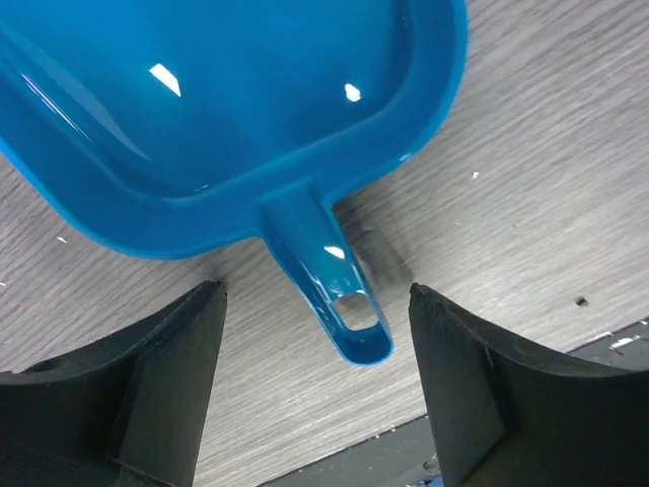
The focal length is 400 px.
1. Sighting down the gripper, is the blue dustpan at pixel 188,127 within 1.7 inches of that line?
nope
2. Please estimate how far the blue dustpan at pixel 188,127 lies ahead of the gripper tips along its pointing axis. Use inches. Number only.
0.8
